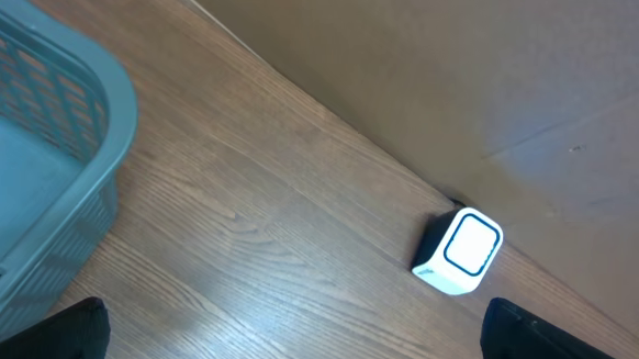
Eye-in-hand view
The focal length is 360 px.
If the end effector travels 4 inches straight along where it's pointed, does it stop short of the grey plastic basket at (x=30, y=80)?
yes

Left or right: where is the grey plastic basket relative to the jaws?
left

